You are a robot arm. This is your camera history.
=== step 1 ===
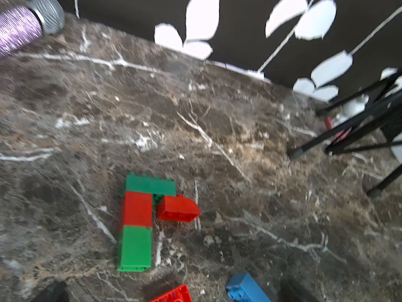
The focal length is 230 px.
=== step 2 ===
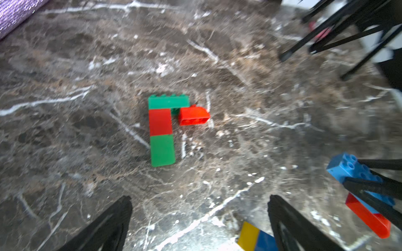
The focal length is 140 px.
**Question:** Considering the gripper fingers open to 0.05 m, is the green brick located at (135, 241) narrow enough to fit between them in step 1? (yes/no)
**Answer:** yes

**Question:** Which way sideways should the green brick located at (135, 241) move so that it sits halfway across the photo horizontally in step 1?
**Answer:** right

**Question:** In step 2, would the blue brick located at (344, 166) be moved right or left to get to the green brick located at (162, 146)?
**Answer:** left

